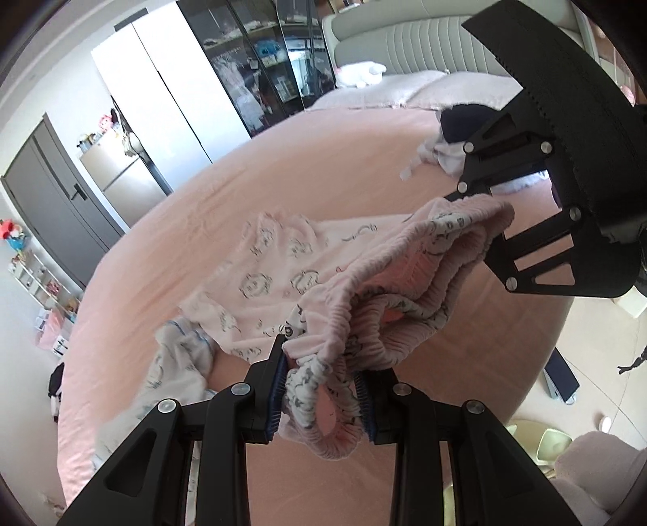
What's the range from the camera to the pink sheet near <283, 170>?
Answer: Somewhere near 618 millimetres.
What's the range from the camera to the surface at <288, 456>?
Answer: Somewhere near 179 millimetres.
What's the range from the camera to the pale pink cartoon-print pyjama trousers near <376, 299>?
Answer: Somewhere near 99 millimetres.
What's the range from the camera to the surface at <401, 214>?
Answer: Somewhere near 324 millimetres.
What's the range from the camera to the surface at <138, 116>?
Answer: Somewhere near 1211 millimetres.
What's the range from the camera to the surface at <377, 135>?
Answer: Somewhere near 578 millimetres.
